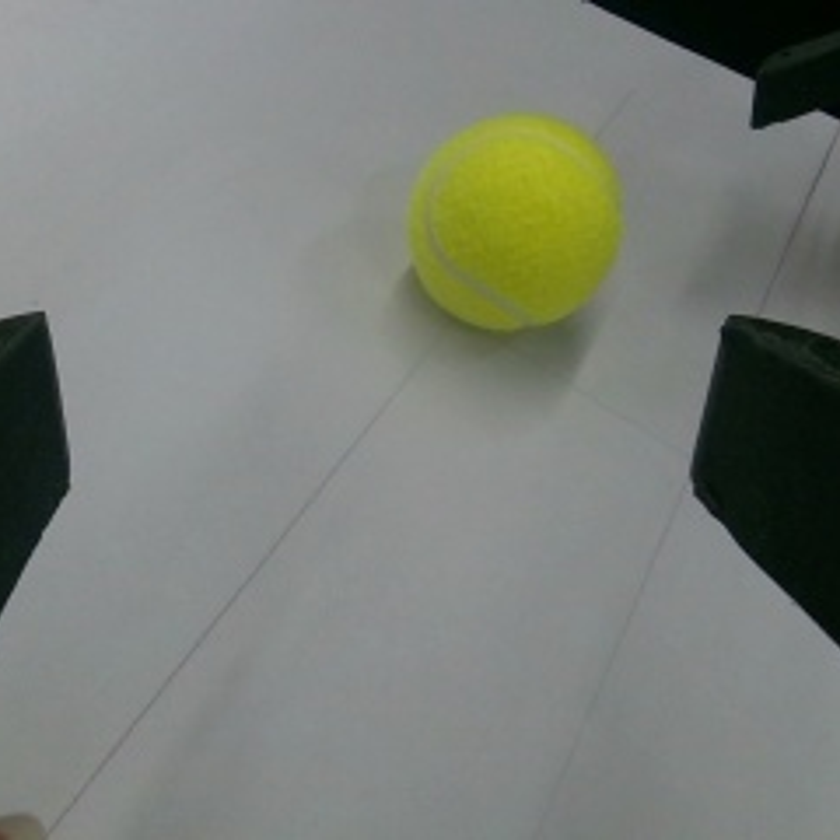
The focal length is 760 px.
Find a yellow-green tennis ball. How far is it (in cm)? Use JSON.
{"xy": [516, 201], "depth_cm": 21.4}
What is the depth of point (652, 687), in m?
0.20
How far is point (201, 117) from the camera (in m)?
0.30
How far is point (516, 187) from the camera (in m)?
0.21
